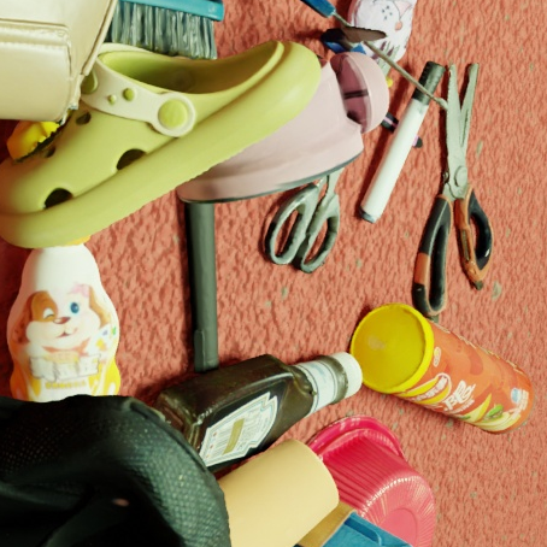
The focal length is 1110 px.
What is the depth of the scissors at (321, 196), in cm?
77.9
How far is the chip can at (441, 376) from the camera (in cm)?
94.1
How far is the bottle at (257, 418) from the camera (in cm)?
78.1
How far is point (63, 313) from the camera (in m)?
0.59
